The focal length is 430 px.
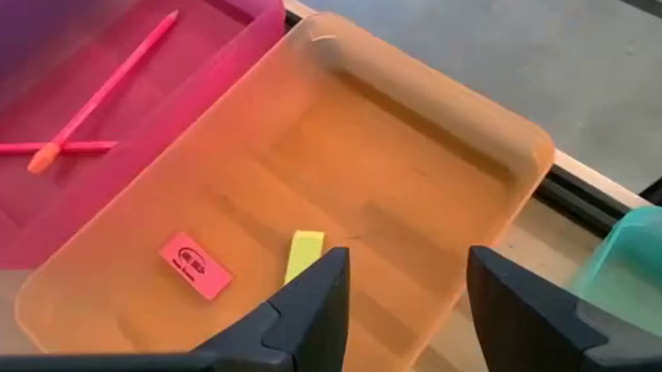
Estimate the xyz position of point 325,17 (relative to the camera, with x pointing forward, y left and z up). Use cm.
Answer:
(30.0, 0.4, 11.7)

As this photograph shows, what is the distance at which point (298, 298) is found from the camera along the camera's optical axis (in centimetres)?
7.6

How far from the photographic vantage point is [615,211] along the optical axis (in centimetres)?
25.9

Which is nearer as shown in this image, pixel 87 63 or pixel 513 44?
pixel 87 63

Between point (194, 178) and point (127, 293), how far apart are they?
0.09 m

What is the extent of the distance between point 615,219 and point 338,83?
223mm

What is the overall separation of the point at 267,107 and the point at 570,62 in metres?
1.36

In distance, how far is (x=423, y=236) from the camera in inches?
11.23

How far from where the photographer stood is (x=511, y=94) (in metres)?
1.32

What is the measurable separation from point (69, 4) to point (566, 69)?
1386mm

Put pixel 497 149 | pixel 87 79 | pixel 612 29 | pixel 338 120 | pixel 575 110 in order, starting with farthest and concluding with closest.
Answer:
1. pixel 612 29
2. pixel 575 110
3. pixel 87 79
4. pixel 338 120
5. pixel 497 149

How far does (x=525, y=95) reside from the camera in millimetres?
1308

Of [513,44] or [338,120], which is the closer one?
[338,120]

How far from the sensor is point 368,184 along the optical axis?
0.31 meters

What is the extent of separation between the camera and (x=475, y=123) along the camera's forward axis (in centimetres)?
26.7

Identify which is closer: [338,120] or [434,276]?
[434,276]

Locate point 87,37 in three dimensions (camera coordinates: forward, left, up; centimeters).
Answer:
(40.7, 21.8, 13.4)

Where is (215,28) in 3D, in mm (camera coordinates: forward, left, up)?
(392, 101, 140)

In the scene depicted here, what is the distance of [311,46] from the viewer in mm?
312

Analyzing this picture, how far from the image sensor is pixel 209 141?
292 mm

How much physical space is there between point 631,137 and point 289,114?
1269 mm

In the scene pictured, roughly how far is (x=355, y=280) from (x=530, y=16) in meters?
1.50

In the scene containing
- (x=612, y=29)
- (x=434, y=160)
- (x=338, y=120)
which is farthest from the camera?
(x=612, y=29)
